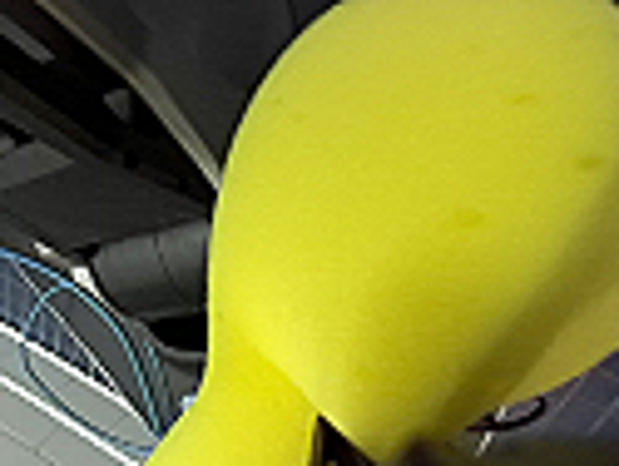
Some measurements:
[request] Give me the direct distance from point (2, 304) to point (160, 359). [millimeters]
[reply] roughly 811mm
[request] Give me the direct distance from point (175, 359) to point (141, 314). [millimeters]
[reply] roughly 105mm
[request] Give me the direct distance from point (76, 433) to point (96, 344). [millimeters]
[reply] roughly 554mm
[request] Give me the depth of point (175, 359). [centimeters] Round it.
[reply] Somewhere near 40cm.
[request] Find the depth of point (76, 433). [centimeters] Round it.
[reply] That's 84cm.
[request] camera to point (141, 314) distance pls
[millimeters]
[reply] Depth: 318mm.
